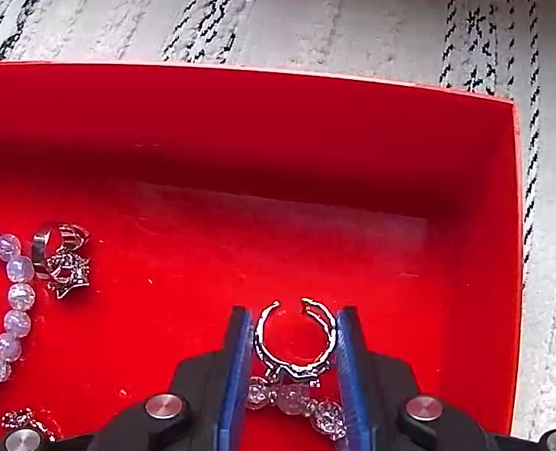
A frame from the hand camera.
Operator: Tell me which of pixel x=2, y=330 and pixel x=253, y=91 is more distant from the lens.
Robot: pixel x=2, y=330
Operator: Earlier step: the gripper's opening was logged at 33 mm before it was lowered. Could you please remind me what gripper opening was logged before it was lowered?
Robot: The logged gripper opening was 33 mm.
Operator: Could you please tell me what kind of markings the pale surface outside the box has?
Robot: Dark, broken, stitch-like lines
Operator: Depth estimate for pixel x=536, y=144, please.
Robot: 0.15 m
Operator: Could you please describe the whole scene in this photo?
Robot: A gripper with two blue-lined fingers is reaching into a red box, with its fingers on either side of an open silver ring. Strings of translucent beads and other silver jewellery also lie in the box. The box rests on a pale surface with dark markings.
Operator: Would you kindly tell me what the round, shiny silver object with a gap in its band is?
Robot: It looks like an open, adjustable ring.
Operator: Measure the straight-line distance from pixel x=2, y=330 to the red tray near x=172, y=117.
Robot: 0.10 m
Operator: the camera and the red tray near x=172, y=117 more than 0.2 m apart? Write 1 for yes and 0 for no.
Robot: 0
